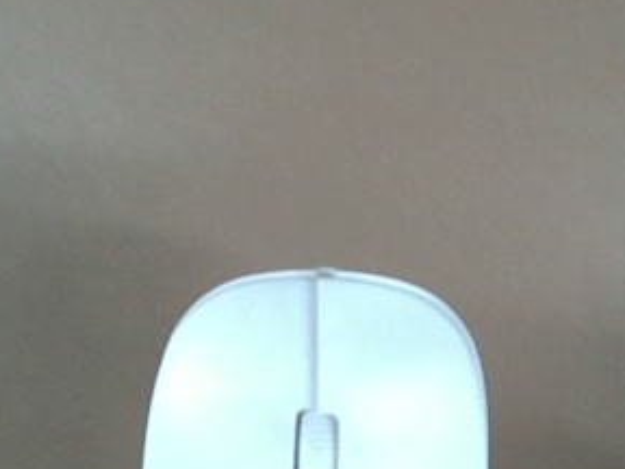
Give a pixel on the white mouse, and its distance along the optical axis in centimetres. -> (315, 381), 13.1 cm
